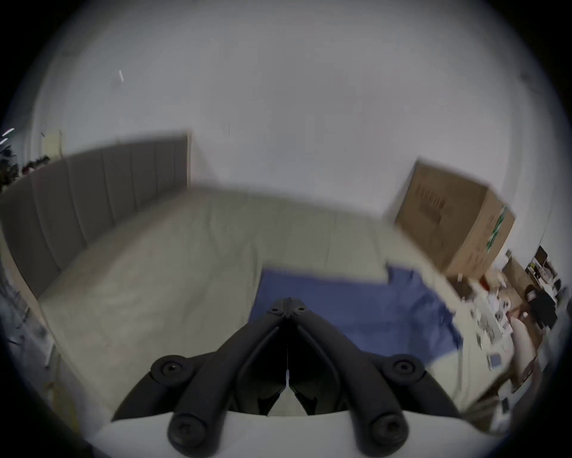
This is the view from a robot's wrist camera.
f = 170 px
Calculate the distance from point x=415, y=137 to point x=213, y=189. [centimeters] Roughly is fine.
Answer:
about 137 centimetres
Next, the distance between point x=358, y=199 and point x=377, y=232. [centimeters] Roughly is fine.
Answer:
about 32 centimetres
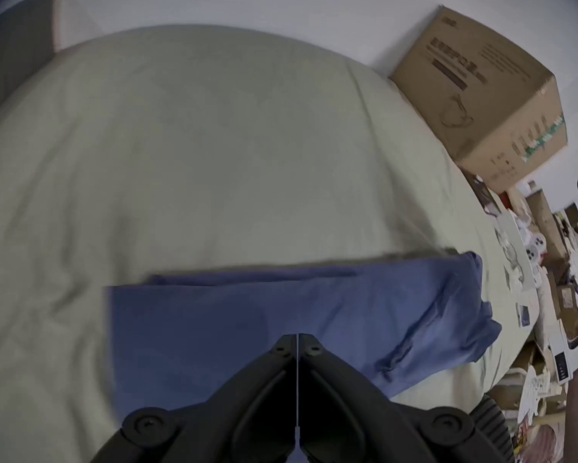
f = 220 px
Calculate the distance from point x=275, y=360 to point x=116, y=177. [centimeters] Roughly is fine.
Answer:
about 22 centimetres
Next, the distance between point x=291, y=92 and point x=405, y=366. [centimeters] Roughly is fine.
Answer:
about 45 centimetres
